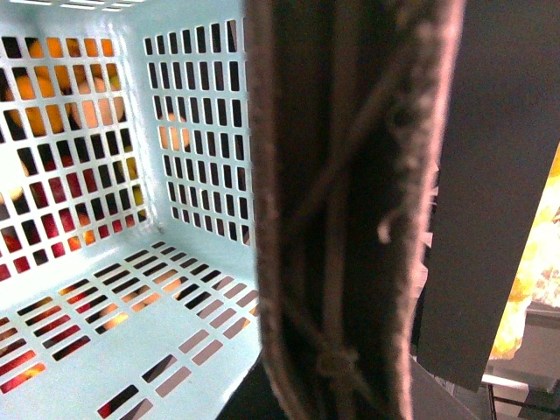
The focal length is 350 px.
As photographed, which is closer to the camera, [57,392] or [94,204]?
[57,392]

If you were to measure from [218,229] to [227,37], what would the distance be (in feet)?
0.534

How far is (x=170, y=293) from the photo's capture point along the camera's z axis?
11.91 inches

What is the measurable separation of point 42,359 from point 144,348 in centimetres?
6.9

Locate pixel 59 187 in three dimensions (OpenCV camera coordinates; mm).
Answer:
(-187, -23, 294)

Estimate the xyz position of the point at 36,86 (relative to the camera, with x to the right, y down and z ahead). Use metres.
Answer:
(-0.182, -0.096, 0.258)

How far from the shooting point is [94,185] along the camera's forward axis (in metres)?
0.319

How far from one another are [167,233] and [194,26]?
194 mm

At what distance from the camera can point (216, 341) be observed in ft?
0.853

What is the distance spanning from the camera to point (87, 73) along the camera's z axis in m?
0.285

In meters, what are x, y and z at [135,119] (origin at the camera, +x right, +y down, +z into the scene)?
(-0.134, -0.089, 0.323)

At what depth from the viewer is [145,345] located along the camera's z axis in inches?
10.09

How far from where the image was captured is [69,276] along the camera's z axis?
12.29 inches

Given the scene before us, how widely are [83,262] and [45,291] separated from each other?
0.038 metres

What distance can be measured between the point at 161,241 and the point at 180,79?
0.167 metres

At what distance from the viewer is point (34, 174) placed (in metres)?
0.274

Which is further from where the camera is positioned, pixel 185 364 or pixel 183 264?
pixel 183 264

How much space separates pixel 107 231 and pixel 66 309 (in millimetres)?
85

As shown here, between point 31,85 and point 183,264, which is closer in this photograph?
point 31,85

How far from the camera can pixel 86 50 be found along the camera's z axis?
0.935 feet

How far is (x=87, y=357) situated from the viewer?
24.6 cm
